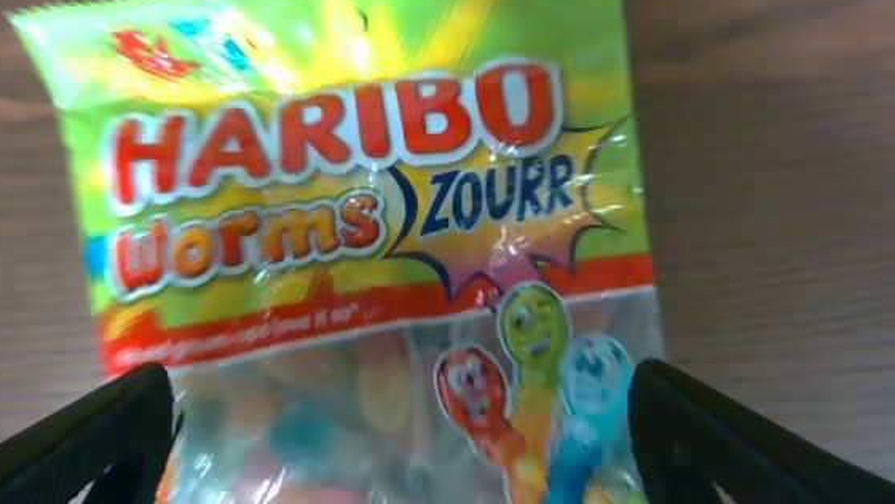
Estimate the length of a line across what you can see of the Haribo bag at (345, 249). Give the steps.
Actual span ≈ 12.9 cm
Opposite edges: (90, 281), (641, 214)
Apparent span = sqrt((641 - 90)^2 + (281 - 214)^2) = 555 px
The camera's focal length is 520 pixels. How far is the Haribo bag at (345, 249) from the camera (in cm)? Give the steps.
Distance = focal length * actual span / apparent span = 520 * 12.9 / 555 = 12.1 cm
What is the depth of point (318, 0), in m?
0.123
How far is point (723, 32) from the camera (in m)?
0.138
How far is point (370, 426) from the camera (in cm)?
11.3
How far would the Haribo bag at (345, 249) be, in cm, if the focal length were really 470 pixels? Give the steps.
Distance = focal length * actual span / apparent span = 470 * 12.9 / 555 = 10.9 cm
